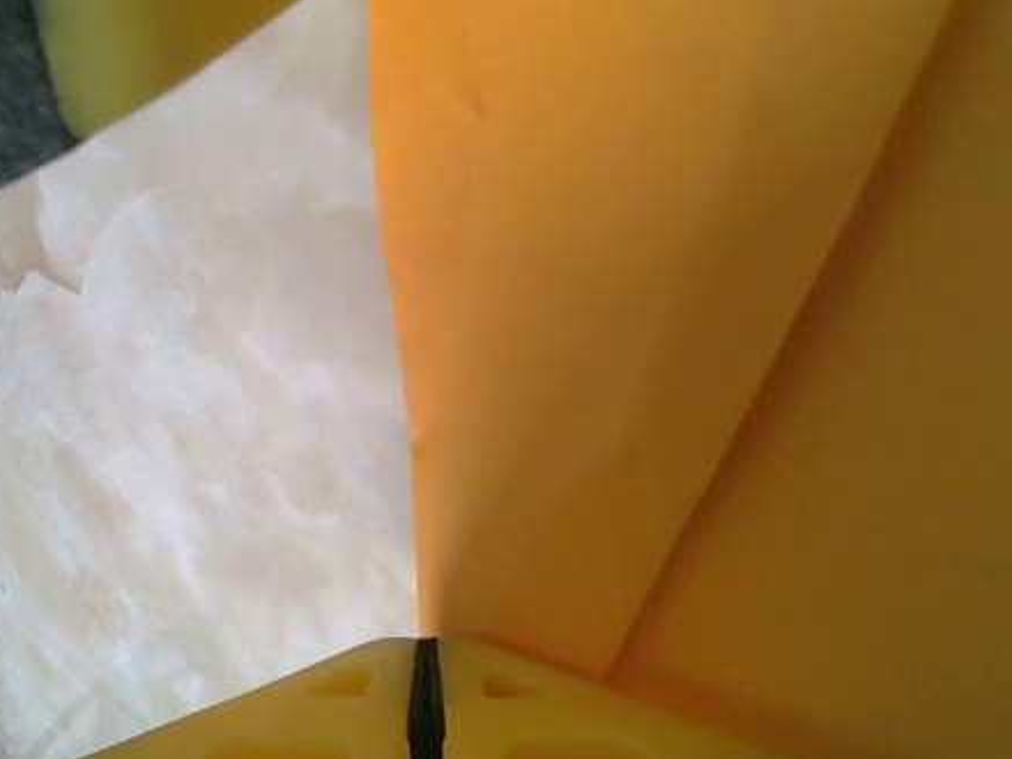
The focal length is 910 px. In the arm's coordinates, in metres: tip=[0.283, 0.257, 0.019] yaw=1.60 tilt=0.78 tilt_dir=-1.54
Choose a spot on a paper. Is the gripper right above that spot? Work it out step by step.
Paper: at (725, 240)
Where the gripper would land: (483, 641)
Offset right in the picture ≈ 0.019 m
Offset up in the picture ≈ 0.050 m
Picture right, in the arm's axes = (cos(yaw), sin(yaw)) = (cos(1.60), sin(1.60)) = (-0.029, 1.000)
Picture up, in the arm's axes = (-sin(yaw), cos(yaw)) = (-1.000, -0.029)
Move = offset right × picture right + offset up × picture up = 0.019 × (-0.029, 1.000) + 0.050 × (-1.000, -0.029) = (-0.051, 0.018) m
Target = tip + move = (0.283, 0.257) + (-0.051, 0.018) = (0.232, 0.275) m
Length of the move = √((-0.051)² + 0.018²) = 0.054 m
Lined up (within 0.02 m)? 0.054 ≥ 0.02, so no
